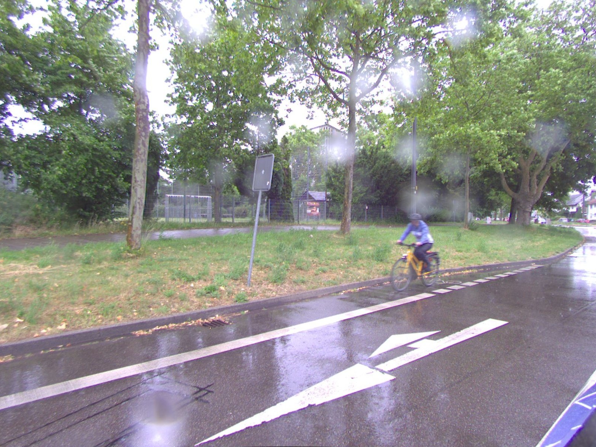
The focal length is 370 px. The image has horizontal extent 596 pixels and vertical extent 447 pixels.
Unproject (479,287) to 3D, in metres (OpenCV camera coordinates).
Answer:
(4.06, 1.36, 8.37)

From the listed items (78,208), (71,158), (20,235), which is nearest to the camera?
(20,235)

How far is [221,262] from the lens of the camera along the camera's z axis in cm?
836

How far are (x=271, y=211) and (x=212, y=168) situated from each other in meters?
5.29

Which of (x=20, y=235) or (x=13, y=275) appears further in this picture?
(x=20, y=235)

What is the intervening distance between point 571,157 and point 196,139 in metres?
31.7

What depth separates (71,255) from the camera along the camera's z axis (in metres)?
7.49

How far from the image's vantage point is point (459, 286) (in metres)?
8.42

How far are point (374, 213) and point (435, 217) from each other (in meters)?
15.4

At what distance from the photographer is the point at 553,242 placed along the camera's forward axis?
1985 cm

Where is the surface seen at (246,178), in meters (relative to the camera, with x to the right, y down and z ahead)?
(-2.84, -2.38, 20.27)

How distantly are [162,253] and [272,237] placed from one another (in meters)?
4.59

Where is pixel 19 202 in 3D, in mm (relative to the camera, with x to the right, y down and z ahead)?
(-9437, -678, 12337)

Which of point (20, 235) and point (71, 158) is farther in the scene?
point (71, 158)

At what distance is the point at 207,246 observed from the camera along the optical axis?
1024 centimetres

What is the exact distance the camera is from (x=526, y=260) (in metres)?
13.0

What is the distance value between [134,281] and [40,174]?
36.3ft

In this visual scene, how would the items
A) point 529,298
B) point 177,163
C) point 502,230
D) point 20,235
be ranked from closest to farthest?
point 20,235 → point 177,163 → point 502,230 → point 529,298

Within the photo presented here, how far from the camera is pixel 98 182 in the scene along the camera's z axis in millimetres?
14079

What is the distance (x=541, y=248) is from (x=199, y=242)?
574 inches

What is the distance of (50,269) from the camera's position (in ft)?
21.7

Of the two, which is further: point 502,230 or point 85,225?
point 502,230

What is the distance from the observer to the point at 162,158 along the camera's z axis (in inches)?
719
